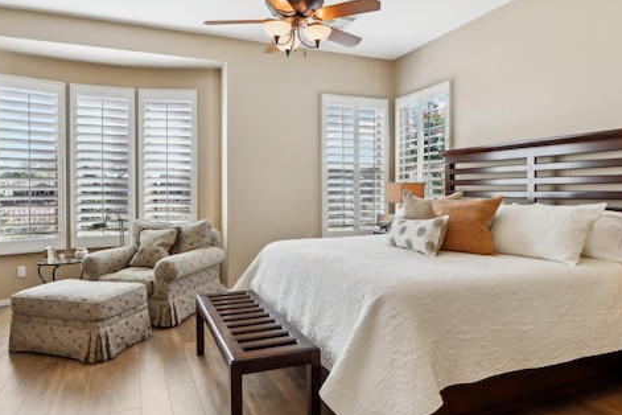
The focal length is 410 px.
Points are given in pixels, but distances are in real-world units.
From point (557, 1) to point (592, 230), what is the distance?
6.61 ft

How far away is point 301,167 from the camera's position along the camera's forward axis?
5060mm

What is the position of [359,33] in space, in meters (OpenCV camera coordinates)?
(0.54, -1.95, 4.49)

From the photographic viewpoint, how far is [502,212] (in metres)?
3.07

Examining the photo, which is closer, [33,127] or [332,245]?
[332,245]

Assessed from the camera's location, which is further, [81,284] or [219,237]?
[219,237]

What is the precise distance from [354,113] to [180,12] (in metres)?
2.41

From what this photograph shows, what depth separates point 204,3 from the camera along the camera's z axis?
3.71 metres

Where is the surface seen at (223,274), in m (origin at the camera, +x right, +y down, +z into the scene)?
(-1.03, 0.77, 4.80)

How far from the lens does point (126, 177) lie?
473 centimetres

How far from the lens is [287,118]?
4949 mm

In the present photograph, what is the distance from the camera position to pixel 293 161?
502cm

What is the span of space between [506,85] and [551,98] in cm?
49

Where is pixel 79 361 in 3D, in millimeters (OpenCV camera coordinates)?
(-1664, 1100, 2955)

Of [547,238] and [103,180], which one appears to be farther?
[103,180]

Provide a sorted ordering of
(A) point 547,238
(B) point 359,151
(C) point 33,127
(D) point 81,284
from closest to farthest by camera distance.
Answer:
1. (A) point 547,238
2. (D) point 81,284
3. (C) point 33,127
4. (B) point 359,151

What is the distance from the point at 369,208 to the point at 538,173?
2.23 m

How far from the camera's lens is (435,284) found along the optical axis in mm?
2025

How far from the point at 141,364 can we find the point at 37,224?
242 centimetres

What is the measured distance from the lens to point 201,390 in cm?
257

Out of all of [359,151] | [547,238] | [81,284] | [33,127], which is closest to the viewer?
[547,238]

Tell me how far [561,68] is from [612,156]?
854 millimetres

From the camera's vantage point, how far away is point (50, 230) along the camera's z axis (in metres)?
4.41
